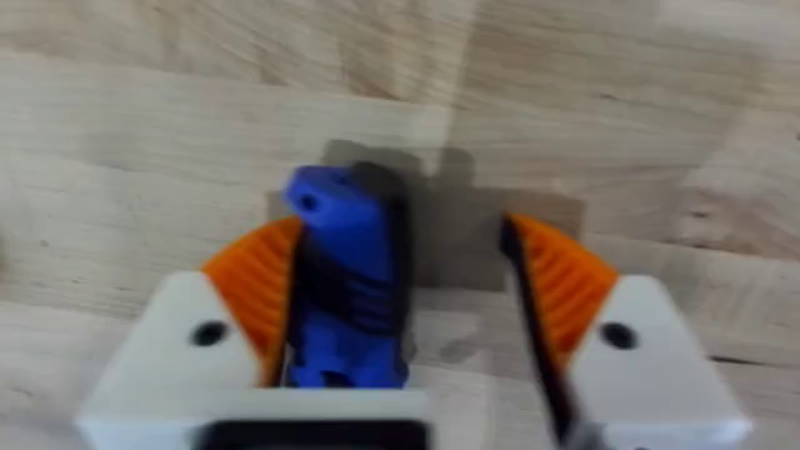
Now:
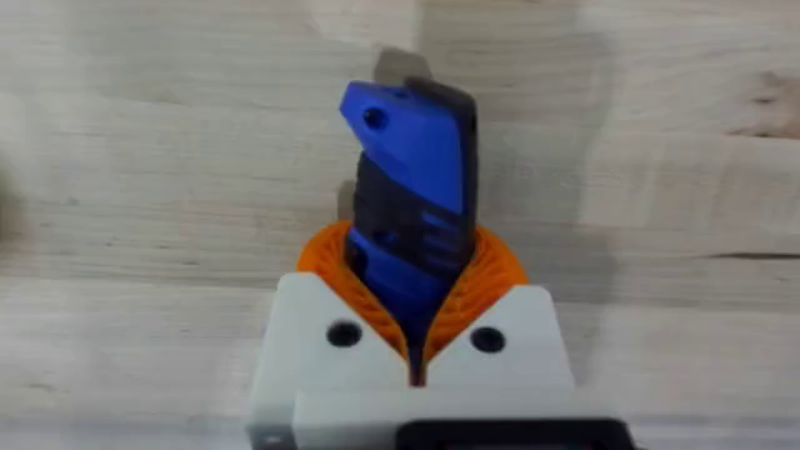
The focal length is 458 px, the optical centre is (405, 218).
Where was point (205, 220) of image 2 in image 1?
[159, 270]
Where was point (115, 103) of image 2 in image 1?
[78, 164]
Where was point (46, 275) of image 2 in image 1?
[21, 302]
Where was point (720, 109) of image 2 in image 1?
[655, 218]
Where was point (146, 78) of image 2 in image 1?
[105, 146]
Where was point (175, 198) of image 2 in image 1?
[132, 249]
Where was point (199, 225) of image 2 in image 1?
[154, 274]
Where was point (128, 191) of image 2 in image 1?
[90, 239]
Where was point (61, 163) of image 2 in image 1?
[32, 210]
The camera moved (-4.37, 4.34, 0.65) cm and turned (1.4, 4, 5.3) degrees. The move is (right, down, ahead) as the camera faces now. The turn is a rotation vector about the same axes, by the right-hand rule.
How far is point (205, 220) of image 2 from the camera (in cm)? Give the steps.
Same point in image 1: (159, 270)
Lens distortion: small
With the camera's turn undone = (159, 270) rotated by (-1.4, -4, -5.3) degrees = (122, 309)
Shift in y = 309 - 220 = 89 px
Pixels from centre = 309 - 218 = 91 px
Depth = (focal length * move down - pixels from centre * move ahead) / shift = (458 * 4.34 - 91 * 0.65) / 89 = (1987.72 - 59.15) / 89 = 1928.57 / 89 = 21.7 cm
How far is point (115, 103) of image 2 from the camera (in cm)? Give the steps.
Same point in image 1: (78, 164)
Lens distortion: small
With the camera's turn undone = (78, 164) rotated by (-1.4, -4, -5.3) degrees = (24, 206)
Shift in y = 206 - 103 = 103 px
Pixels from centre = 206 - 218 = -12 px
Depth = (focal length * move down - pixels from centre * move ahead) / shift = (458 * 4.34 - (-12) * 0.65) / 103 = (1987.72 - (-7.8)) / 103 = 1995.52 / 103 = 19.4 cm
